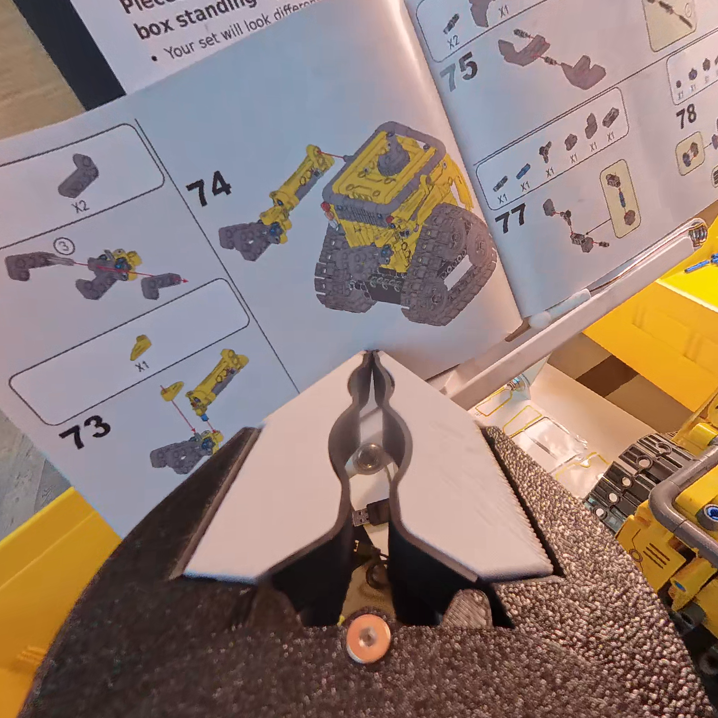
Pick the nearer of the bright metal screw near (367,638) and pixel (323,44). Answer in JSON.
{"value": "bright metal screw near (367,638)"}
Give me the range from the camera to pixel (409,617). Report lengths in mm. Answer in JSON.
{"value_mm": 236}
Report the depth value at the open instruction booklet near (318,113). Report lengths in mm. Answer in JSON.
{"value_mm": 133}
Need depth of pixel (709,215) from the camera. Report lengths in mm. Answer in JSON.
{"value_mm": 207}
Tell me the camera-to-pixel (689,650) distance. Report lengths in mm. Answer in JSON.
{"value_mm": 157}
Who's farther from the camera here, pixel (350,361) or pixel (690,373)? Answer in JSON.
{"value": "pixel (690,373)"}
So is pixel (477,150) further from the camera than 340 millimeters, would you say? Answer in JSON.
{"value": false}
